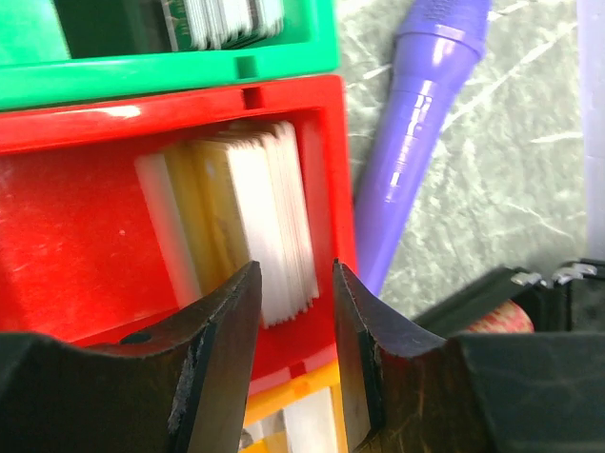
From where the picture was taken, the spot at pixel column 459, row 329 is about 279 millimetres away.
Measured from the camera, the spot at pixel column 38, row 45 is 153 millimetres away.
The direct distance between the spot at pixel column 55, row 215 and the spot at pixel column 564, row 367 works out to 197 millimetres.
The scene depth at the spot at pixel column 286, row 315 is 176 millimetres.
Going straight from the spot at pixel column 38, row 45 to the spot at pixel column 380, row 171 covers 172 millimetres.
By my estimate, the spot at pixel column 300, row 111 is 147 millimetres from the camera.
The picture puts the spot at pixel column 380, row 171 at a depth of 217 millimetres.
